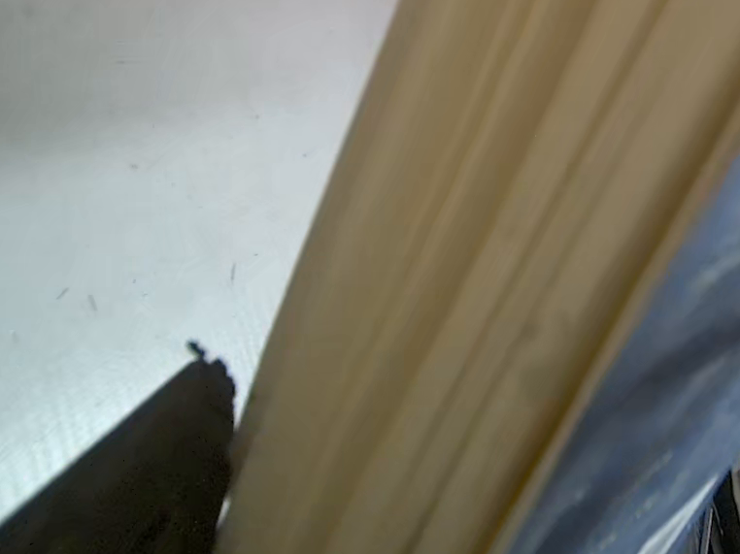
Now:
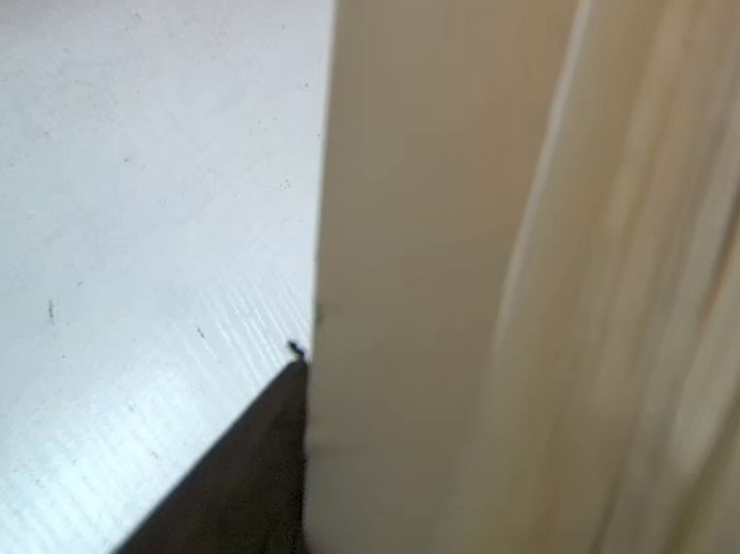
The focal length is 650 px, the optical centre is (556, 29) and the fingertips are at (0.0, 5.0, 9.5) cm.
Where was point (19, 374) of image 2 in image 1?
[203, 321]
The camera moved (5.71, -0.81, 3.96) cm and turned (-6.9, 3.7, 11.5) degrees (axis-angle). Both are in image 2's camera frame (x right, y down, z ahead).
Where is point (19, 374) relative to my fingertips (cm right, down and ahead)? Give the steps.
In image 1: (203, 321)
Lens distortion: small
With the camera's turn undone = (203, 321) rotated by (6.9, -3.7, -11.5) degrees = (225, 306)
Shift in x = 225 - 19 = 206 px
Pixels from centre = 225 - 556 = -331 px
Depth = (focal length * move right - pixels from centre * move ahead) / shift = (650 * 5.71 - (-331) * 3.96) / 206 = (3711.5 - (-1310.76)) / 206 = 5022.26 / 206 = 24.4 cm
Right of the camera ≈ -20.2 cm
Down from the camera ≈ 12.2 cm
From the fingertips = (right, down, depth) - fingertips = (-20.2, 12.2, 24.4) - (0.0, 5.0, 9.5) = (-20.2, 7.2, 14.9) cm
Would the fingertips close on that exact spot? no
